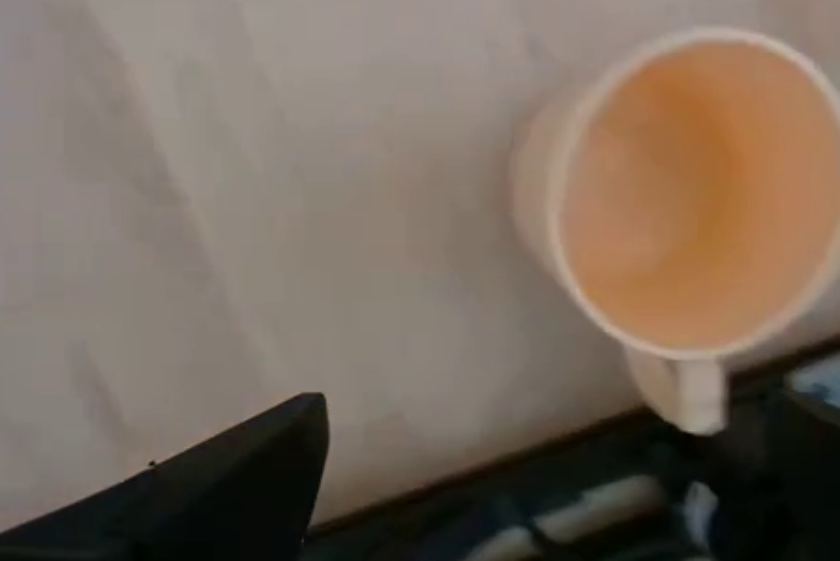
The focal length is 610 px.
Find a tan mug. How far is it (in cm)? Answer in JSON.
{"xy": [685, 158], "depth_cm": 24.3}
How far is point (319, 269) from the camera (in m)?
0.240
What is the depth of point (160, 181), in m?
0.224
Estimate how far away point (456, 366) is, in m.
0.258
